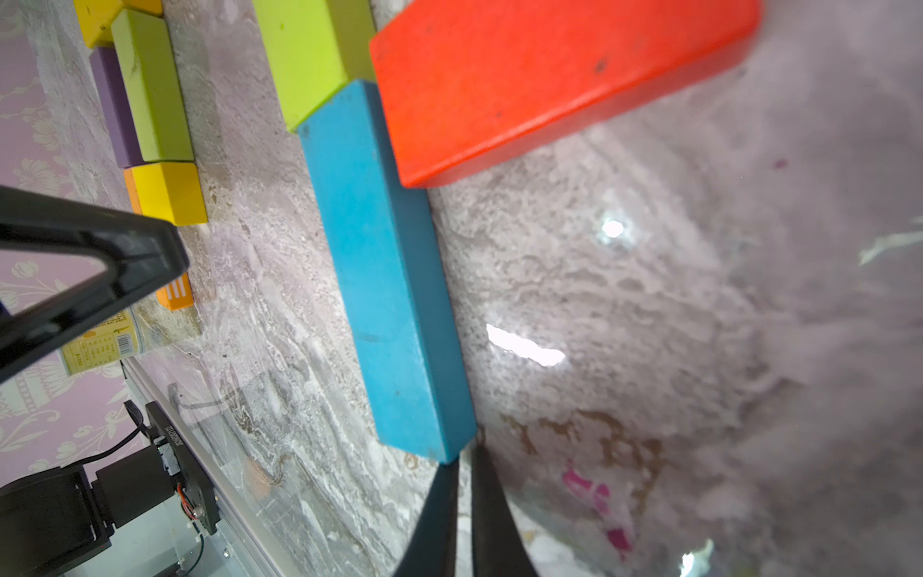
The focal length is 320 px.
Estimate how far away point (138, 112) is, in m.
0.165
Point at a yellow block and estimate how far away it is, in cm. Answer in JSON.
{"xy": [97, 18], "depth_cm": 17.1}
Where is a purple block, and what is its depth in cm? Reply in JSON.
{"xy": [104, 61], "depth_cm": 18.4}
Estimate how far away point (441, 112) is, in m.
0.062
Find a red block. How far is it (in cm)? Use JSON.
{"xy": [498, 75], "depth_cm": 5.4}
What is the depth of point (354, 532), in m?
0.162
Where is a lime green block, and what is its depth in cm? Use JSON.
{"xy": [139, 31], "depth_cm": 15.0}
